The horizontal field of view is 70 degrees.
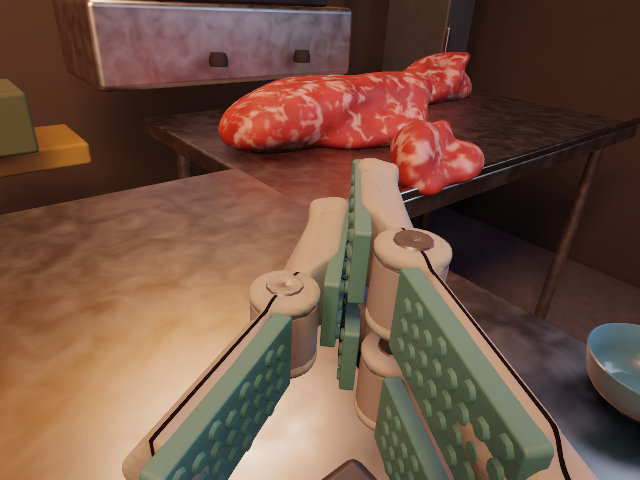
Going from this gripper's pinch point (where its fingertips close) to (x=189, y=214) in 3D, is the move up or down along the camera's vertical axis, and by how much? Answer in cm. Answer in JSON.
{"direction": "up", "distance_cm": 4.6}

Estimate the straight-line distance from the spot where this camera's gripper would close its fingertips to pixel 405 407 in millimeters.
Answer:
54

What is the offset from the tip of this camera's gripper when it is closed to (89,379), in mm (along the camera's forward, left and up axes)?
(314, 233, -133)

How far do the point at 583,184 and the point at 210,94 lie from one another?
1.564m

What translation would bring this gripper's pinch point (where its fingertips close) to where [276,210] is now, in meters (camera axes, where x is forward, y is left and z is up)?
(0.683, 0.086, 0.055)

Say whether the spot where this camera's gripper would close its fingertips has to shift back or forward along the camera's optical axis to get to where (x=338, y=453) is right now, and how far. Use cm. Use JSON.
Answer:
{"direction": "forward", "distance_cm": 25.6}

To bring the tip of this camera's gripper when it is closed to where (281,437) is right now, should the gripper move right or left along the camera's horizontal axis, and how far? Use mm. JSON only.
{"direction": "left", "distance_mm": 41}

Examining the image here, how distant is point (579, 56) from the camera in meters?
2.218

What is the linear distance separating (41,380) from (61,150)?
90.5 cm

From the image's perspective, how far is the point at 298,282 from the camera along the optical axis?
0.095 m

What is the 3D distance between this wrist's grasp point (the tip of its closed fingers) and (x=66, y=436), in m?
0.378

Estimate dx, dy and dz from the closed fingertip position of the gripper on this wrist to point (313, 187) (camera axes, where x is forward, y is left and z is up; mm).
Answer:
(790, 21, 109)

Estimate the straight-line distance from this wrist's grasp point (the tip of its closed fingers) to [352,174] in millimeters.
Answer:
22

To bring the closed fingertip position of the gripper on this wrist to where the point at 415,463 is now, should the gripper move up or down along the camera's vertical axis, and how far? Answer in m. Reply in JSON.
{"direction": "down", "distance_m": 0.035}

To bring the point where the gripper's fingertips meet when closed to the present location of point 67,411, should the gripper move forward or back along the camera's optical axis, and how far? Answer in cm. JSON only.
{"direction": "forward", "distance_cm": 28.0}

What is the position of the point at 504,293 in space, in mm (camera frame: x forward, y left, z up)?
(2187, -885, -257)

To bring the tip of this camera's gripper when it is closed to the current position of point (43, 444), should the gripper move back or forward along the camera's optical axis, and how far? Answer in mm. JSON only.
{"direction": "forward", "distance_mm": 250}

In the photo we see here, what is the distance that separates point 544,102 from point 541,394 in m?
2.340

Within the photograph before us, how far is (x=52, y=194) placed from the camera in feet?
5.751

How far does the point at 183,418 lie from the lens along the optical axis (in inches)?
2.56
